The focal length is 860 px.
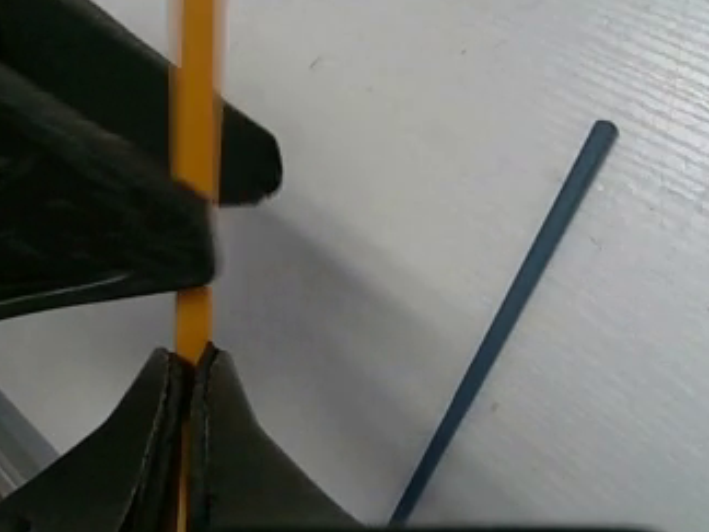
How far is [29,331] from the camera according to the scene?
384 mm

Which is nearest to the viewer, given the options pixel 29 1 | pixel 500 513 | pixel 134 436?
pixel 134 436

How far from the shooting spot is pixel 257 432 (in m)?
0.10

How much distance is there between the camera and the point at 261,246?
336 mm

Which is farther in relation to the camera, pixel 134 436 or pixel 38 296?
pixel 38 296

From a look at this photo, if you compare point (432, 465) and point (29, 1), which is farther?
point (432, 465)

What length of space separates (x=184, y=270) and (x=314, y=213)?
7.72 inches

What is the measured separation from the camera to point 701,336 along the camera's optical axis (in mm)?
271

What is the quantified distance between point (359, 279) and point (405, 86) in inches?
2.82

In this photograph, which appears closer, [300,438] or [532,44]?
[532,44]

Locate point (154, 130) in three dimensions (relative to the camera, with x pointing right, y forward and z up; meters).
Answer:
(-0.042, 0.177, 0.029)

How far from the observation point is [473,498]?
0.29 metres

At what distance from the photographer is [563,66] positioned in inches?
11.60

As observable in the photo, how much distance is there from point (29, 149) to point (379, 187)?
0.20 m

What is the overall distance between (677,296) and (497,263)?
5.5cm

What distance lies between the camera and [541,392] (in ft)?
0.94

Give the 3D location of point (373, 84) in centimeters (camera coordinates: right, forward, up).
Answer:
(0.6, 32.3, 6.7)

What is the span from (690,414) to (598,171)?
7.9cm

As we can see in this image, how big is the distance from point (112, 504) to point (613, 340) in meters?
0.23

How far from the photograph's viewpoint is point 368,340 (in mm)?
314

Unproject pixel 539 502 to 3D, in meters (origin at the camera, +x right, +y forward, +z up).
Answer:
(0.058, 0.285, -0.076)

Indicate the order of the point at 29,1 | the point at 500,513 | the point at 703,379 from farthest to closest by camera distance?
1. the point at 500,513
2. the point at 703,379
3. the point at 29,1

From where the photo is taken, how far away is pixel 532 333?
0.29 meters
